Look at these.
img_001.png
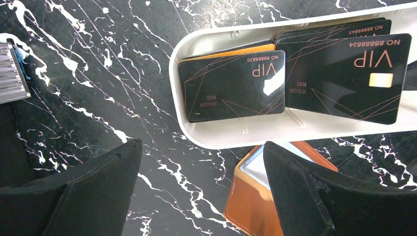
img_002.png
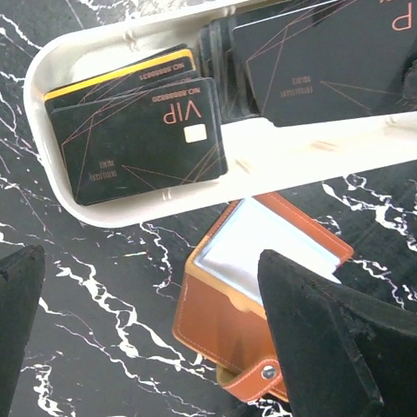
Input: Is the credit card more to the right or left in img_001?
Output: right
